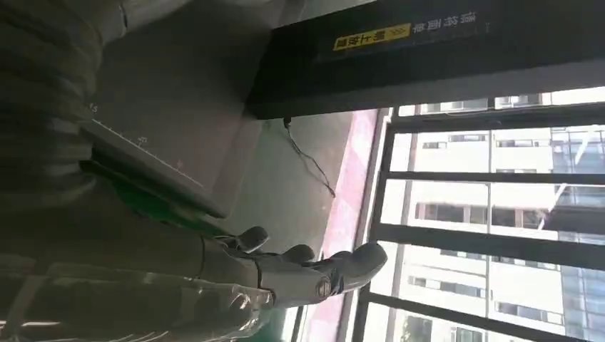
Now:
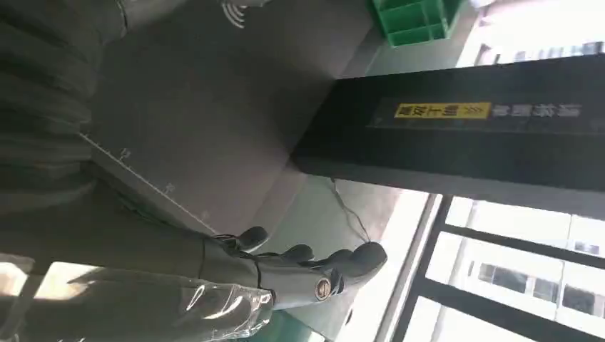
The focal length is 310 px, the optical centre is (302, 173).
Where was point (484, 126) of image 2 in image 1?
[408, 42]
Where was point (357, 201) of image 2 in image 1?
[310, 146]
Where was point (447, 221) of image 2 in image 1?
[391, 169]
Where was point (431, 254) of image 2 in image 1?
[382, 200]
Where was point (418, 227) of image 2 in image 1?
[367, 179]
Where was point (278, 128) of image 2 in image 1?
[230, 78]
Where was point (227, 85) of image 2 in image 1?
[176, 37]
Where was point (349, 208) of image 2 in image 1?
[304, 153]
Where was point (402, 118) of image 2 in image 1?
[340, 50]
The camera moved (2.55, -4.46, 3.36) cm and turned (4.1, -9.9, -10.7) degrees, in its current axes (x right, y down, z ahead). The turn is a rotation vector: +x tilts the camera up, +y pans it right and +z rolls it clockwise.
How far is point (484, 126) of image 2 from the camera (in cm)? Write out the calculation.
Same point in image 1: (408, 42)
Lens distortion: small
Corrected for the turn = (408, 42) rotated by (-4.1, 9.9, 10.7) degrees = (491, 86)
Parallax in y = 86 − 126 = -40 px
Pixels from centre = 86 − 173 = -87 px
Depth = (focal length × move down − pixels from centre × move ahead) ÷ parallax = (310 × (-4.46) − (-87) × 3.36) ÷ (-40) = (-1382.6 − (-292.32)) ÷ (-40) = -1090.28 ÷ (-40) = 27.3 cm
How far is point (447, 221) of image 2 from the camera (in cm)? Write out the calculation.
Same point in image 1: (391, 169)
Lens distortion: small
Corrected for the turn = (391, 169) rotated by (-4.1, 9.9, 10.7) degrees = (450, 215)
Parallax in y = 215 − 221 = -6 px, too small to triangulate
Estimated depth ≈ 212.2 cm
